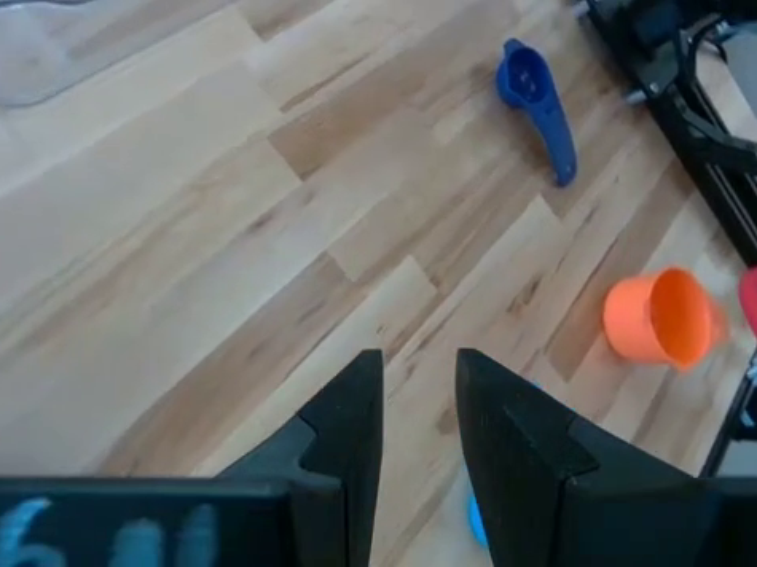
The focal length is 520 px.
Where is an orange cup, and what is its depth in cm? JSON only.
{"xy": [663, 312], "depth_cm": 46.8}
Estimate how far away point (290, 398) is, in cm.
32.7
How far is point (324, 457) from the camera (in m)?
0.062
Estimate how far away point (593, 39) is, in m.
0.527
